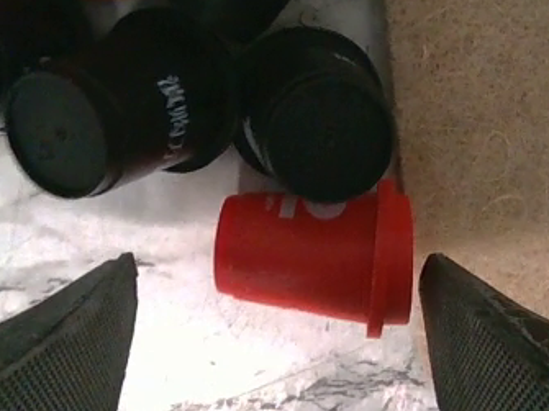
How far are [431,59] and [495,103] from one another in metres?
0.019

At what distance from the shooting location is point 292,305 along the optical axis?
145mm

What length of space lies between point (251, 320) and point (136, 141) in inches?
2.89

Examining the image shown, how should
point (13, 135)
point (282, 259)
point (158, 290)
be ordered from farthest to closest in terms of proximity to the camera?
point (158, 290)
point (282, 259)
point (13, 135)

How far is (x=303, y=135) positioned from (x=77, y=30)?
0.063m

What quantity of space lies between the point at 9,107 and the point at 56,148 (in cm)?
1.1

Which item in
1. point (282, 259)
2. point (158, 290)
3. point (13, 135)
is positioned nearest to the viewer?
point (13, 135)

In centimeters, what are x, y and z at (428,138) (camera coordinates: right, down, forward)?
(3.7, -1.6, 15.2)

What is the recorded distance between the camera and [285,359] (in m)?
0.180

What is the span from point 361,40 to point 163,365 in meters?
0.102

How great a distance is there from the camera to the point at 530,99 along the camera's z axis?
0.149 metres

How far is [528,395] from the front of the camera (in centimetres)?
8.3

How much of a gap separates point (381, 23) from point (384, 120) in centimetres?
4.3

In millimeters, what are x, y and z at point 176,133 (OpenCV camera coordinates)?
(-19, -14, 126)

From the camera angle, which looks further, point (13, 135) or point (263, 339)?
point (263, 339)

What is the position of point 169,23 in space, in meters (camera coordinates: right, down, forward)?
(-0.021, -0.037, 0.132)

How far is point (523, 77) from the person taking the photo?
0.147 m

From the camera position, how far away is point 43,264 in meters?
0.170

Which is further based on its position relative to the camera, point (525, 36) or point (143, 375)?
point (143, 375)

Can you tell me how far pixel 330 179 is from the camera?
120 mm

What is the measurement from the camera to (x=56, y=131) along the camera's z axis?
11.6 centimetres

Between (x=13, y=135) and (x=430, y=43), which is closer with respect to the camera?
(x=13, y=135)

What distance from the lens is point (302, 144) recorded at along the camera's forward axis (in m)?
0.117
